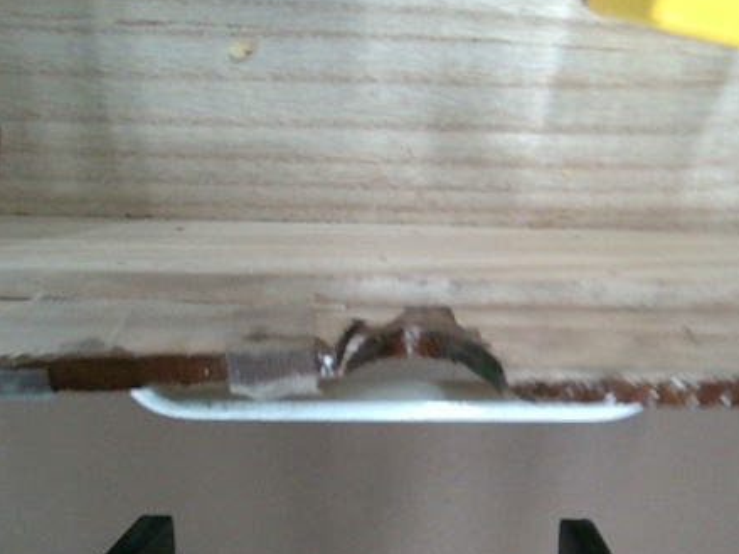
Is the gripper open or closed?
Open, with its tips apart
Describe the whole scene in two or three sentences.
Pale wood with darker grain lines fills the upper part of the view, and part of something yellow shows in the top right corner. The wood's front edge is rough and brown with a curved notch, and a long white strip with rounded ends sits just below it. Two black gripper tips poke in at the bottom against a plain greyish-brown background.
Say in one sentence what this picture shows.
A blurry close view of a pale wooden piece that looks like a drawer, with a worn brown edge and a white strip along it.
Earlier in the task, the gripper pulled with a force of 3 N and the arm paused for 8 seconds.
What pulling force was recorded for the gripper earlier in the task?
3 N
From the camera's point of view, is the drawer at x=367, y=263 more than 36 cm away? True or false?
False
What is the true 3D distance from the spot at pixel x=660, y=221 to the handle at x=386, y=404 (cm)? Number only.
10.9
